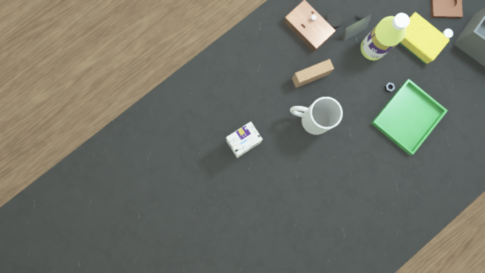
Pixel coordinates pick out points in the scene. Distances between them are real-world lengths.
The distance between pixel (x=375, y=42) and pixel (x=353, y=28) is 77 millimeters.
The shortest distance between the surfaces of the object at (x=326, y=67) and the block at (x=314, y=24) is 39 millimeters.
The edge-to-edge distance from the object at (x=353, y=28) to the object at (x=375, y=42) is 19 millimeters.
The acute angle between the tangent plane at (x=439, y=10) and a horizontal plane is 0°.
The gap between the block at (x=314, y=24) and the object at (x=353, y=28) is 20 millimeters.
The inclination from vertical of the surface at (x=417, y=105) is 90°.
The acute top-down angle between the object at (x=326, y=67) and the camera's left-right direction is 23°.
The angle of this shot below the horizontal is 83°.
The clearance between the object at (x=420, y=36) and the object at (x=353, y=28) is 66 millimeters.
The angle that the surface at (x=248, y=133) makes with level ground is 0°.
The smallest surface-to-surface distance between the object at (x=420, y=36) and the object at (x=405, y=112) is 64 millimeters.
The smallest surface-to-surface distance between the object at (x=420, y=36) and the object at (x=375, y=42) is 25 millimeters.
